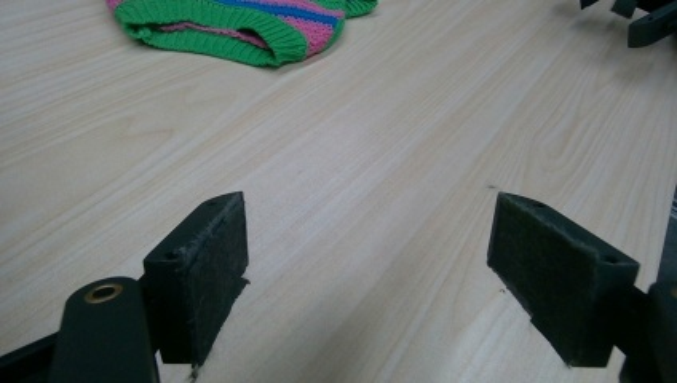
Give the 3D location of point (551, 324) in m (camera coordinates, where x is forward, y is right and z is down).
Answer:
(0.074, 0.046, 0.029)

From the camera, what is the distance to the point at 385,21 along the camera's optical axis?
0.279 meters

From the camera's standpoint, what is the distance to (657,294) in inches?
2.33

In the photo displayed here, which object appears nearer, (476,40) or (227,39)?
(227,39)

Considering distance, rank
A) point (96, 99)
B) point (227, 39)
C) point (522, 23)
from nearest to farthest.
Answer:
1. point (96, 99)
2. point (227, 39)
3. point (522, 23)

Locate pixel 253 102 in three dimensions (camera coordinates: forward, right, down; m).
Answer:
(0.204, -0.050, -0.052)

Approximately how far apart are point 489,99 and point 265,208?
174 millimetres

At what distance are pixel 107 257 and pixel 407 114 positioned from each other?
176 millimetres

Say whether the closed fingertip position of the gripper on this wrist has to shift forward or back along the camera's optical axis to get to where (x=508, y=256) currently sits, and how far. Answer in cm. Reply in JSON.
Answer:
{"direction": "back", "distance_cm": 2.6}

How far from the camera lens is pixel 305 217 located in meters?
0.165

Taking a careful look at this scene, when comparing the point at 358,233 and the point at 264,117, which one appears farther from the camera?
the point at 264,117

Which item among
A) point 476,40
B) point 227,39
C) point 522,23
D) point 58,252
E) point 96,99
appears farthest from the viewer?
point 522,23

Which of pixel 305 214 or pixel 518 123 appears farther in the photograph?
pixel 518 123

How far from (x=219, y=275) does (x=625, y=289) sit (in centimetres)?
8.0

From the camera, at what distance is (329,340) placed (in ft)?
0.444

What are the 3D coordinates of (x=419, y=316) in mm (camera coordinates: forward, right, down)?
(146, 34, 53)

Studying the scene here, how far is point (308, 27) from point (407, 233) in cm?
15.5

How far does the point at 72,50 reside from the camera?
0.681 ft

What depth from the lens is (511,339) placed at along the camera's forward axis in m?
0.146

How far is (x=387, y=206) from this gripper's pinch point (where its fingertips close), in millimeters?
64

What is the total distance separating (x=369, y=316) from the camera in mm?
143

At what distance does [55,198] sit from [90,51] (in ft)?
0.354

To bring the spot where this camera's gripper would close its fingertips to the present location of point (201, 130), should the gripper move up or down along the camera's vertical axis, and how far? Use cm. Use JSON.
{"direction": "up", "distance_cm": 4.1}

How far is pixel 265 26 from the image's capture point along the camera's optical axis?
0.739 ft

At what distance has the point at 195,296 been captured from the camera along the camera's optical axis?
0.218ft

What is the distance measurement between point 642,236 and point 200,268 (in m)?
0.229

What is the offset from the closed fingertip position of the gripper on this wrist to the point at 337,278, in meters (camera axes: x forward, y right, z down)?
(0.037, -0.010, 0.030)
